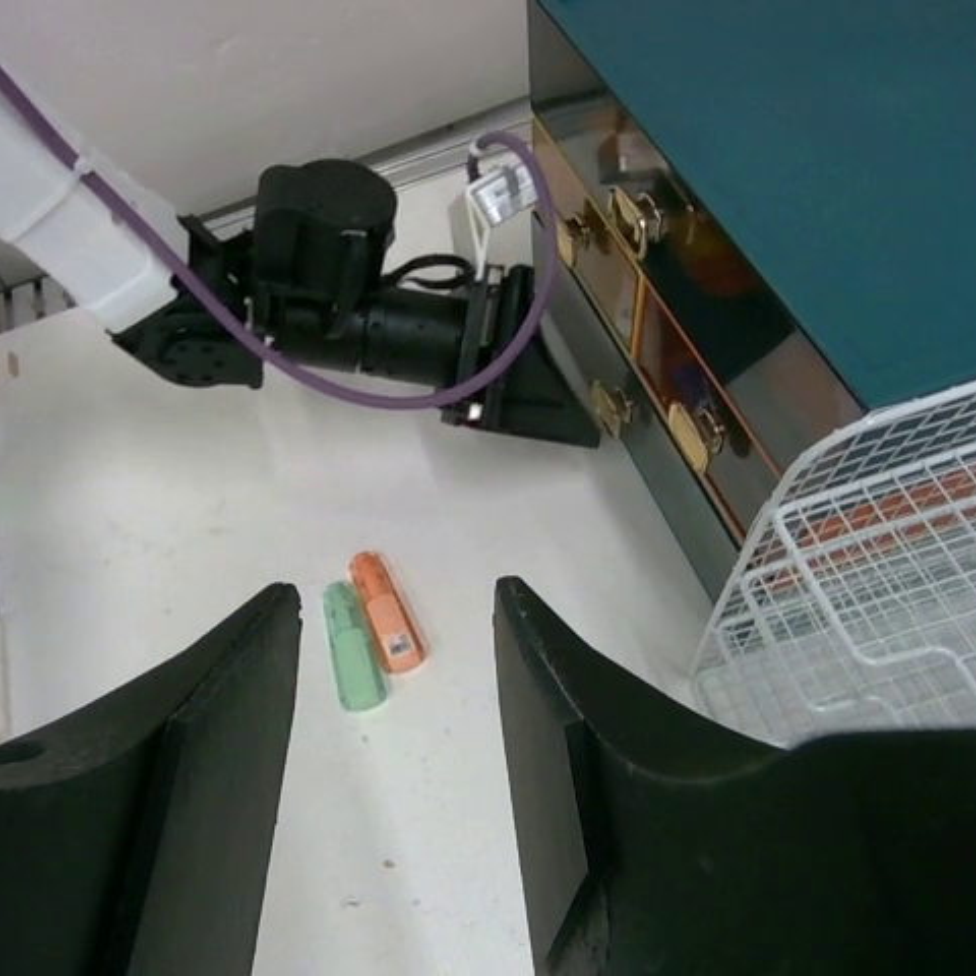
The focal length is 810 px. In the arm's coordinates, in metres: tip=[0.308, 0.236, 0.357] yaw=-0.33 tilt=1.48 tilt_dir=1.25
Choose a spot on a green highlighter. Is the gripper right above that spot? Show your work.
Green highlighter: pixel (360, 682)
Spot straight below the gripper: (479, 885)
Error right in the image ≈ -0.066 m
Error up in the image ≈ 0.110 m
Image right, in the arm's axes = (cos(yaw), sin(yaw)) = (cos(-0.33), sin(-0.33)) = (0.946, -0.324)
Image up, in the arm's axes = (-sin(yaw), cos(yaw)) = (0.324, 0.946)
Move = error right × image right + error up × image up = -0.066 × (0.946, -0.324) + 0.110 × (0.324, 0.946) = (-0.027, 0.125) m
Target = tip + move = (0.308, 0.236) + (-0.027, 0.125) = (0.281, 0.361) m
Distance to move = √((-0.027)² + 0.125²) = 0.128 m
Lined up (within 0.02 m)? 0.128 ≥ 0.02, so no
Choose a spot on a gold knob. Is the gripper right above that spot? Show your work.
Gold knob: pixel (698, 432)
Spot straight below the gripper: (479, 885)
Error right in the image ≈ 0.123 m
Error up in the image ≈ 0.184 m
Image right, in the arm's axes = (cos(yaw), sin(yaw)) = (cos(-0.33), sin(-0.33)) = (0.946, -0.324)
Image up, in the arm's axes = (-sin(yaw), cos(yaw)) = (0.324, 0.946)
Move = error right × image right + error up × image up = 0.123 × (0.946, -0.324) + 0.184 × (0.324, 0.946) = (0.176, 0.134) m
Target = tip + move = (0.308, 0.236) + (0.176, 0.134) = (0.484, 0.370) m
Distance to move = √(0.176² + 0.134²) = 0.221 m
Lined up (within 0.02 m)? 0.221 ≥ 0.02, so no
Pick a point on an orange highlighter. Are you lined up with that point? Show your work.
Orange highlighter: pixel (401, 645)
Spot straight below the gripper: (479, 885)
Error right in the image ≈ -0.042 m
Error up in the image ≈ 0.132 m
Image right, in the arm's axes = (cos(yaw), sin(yaw)) = (cos(-0.33), sin(-0.33)) = (0.946, -0.324)
Image up, in the arm's axes = (-sin(yaw), cos(yaw)) = (0.324, 0.946)
Move = error right × image right + error up × image up = -0.042 × (0.946, -0.324) + 0.132 × (0.324, 0.946) = (0.003, 0.138) m
Target = tip + move = (0.308, 0.236) + (0.003, 0.138) = (0.311, 0.374) m
Distance to move = √(0.003² + 0.138²) = 0.138 m
Lined up (within 0.02 m)? 0.138 ≥ 0.02, so no
